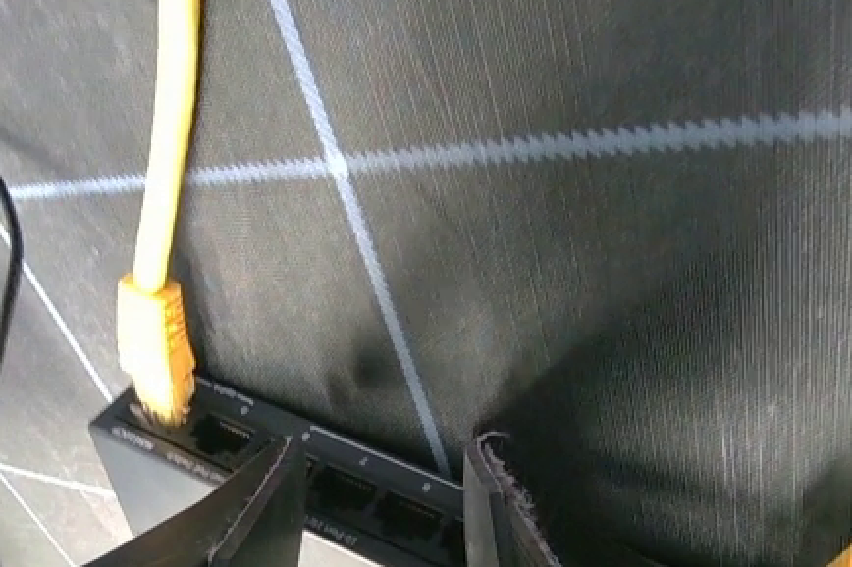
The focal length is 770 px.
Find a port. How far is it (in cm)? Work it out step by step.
Pixel: (403, 518)
Opposite edges: (375, 508), (435, 532)
Span in the image = sqrt((435 - 375)^2 + (532 - 508)^2) = 65 px
True span ≈ 1.2 cm
Distance = focal length * true span / span in the image = 770 * 1.2 / 65 = 14.2 cm
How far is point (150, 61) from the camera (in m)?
0.126
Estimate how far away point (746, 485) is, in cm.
12.3
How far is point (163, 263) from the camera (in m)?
0.149
